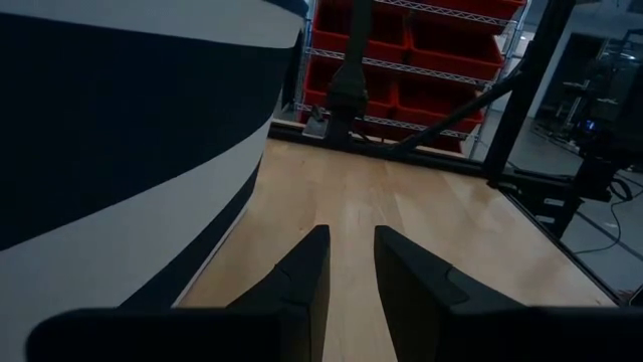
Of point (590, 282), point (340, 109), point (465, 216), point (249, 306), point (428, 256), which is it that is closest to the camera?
point (249, 306)

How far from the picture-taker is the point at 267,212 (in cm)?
44.5

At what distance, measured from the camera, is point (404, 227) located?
1.574 ft

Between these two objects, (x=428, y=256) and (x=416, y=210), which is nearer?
(x=428, y=256)

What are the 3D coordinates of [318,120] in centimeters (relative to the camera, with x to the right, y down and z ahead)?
(-1.3, -16.2, 82.5)

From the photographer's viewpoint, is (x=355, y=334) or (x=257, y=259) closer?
(x=355, y=334)

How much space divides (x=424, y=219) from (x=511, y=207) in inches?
9.53

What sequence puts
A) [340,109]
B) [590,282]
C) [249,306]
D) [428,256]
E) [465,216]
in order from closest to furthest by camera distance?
[249,306] < [428,256] < [590,282] < [465,216] < [340,109]

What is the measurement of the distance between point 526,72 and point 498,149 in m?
0.169

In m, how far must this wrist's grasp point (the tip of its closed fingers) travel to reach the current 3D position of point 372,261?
0.291

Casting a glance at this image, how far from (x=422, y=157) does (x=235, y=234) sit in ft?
1.781

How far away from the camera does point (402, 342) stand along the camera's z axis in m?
0.080

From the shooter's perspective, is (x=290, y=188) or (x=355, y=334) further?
(x=290, y=188)

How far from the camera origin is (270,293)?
0.062 meters

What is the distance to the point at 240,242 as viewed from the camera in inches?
14.64

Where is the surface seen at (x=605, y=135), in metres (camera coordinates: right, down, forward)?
(0.640, -0.112, 0.732)

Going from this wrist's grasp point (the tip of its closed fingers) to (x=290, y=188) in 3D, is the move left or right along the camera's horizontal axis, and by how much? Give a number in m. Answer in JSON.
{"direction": "left", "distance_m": 0.064}

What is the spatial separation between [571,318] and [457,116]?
0.822 metres

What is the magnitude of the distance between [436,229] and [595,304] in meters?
0.205

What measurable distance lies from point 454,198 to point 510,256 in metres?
0.182

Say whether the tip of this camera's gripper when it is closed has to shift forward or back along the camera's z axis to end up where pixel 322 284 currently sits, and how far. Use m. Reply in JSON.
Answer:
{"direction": "back", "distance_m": 0.033}

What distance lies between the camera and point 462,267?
0.413m

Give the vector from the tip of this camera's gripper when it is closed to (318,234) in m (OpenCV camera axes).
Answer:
(-0.012, -0.004, -0.013)

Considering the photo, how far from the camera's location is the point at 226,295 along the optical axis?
0.973 ft

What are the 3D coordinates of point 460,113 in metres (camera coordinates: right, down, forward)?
(0.328, -0.171, 0.778)

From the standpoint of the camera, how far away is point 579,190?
783mm

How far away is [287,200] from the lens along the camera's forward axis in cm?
49.0
